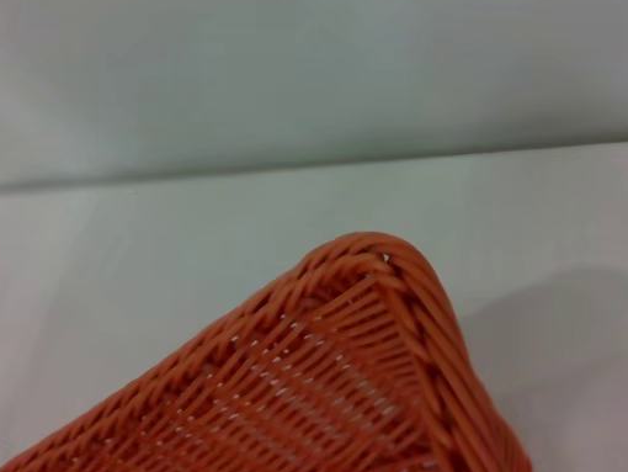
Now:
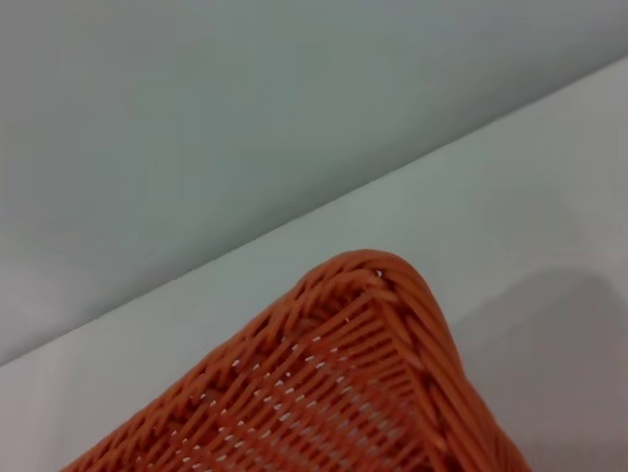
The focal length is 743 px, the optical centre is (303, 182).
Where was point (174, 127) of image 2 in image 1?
[271, 48]
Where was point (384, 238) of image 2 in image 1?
[444, 212]
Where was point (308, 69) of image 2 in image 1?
[429, 36]
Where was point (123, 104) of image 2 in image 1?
[230, 15]
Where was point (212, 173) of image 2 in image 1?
[291, 94]
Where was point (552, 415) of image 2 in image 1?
[570, 452]
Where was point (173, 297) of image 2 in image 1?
[210, 185]
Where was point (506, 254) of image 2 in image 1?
[566, 279]
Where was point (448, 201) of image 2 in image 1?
[520, 200]
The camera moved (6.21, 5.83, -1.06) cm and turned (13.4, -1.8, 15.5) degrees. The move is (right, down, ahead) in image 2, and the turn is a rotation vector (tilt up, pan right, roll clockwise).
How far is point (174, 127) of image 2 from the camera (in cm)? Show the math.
Same point in image 1: (271, 48)
Lens distortion: small
Corrected for the turn = (271, 48) rotated by (-13.4, 1.8, -15.5) degrees = (284, 231)
Parallax in x = 284 - 174 = 110 px
Pixels from centre = 284 - 303 = -19 px
Depth = (focal length * move right - pixels from centre * move ahead) / parallax = (743 * 6.21 - (-19) * (-1.06)) / 110 = (4614.03 - 20.14) / 110 = 4593.89 / 110 = 41.8 cm
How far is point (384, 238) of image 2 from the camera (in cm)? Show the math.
Same point in image 1: (444, 212)
Lens distortion: small
Corrected for the turn = (444, 212) rotated by (-13.4, 1.8, -15.5) degrees = (500, 345)
Parallax in x = 500 - 384 = 116 px
Pixels from centre = 500 - 303 = 197 px
Depth = (focal length * move right - pixels from centre * move ahead) / parallax = (743 * 6.21 - 197 * (-1.06)) / 116 = (4614.03 - (-208.82)) / 116 = 4822.85 / 116 = 41.6 cm
